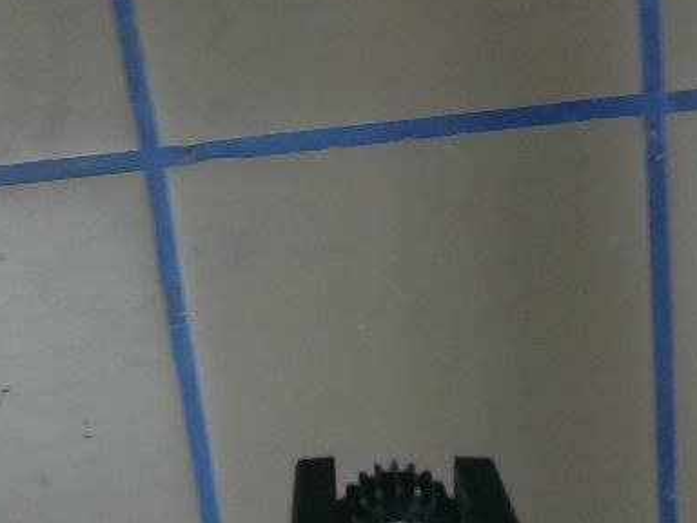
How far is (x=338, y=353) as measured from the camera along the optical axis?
1.406 feet

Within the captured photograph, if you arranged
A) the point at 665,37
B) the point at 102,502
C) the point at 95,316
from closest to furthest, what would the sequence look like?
the point at 665,37, the point at 95,316, the point at 102,502

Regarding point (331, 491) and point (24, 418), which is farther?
point (24, 418)

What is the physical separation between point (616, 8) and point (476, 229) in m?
0.12

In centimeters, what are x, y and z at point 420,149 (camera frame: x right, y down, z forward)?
(3.4, -5.3, 40.0)

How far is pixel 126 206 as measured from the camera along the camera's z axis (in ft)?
1.33

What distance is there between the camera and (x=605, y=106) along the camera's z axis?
39.5 cm

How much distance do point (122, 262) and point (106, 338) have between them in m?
0.04

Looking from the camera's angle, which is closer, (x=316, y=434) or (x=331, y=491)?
(x=331, y=491)

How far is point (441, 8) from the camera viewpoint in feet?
1.25

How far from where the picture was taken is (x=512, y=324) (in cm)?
42.5

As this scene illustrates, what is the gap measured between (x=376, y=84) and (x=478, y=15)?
56 mm

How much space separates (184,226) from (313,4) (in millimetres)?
122

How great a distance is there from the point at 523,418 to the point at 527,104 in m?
0.16

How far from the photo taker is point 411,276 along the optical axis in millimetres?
418

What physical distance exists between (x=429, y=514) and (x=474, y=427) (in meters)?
0.31

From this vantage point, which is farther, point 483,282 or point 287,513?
point 287,513

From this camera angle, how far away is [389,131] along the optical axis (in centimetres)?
39.7

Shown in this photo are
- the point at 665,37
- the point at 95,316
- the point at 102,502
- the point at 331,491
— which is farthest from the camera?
the point at 102,502

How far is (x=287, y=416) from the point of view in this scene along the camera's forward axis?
0.44m

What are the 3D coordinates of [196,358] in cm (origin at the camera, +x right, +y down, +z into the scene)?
(-7.6, 4.9, 42.8)

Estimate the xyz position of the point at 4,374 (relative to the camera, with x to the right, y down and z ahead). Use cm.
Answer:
(-17.4, 5.7, 43.0)

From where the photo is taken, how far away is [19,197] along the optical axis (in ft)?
1.32
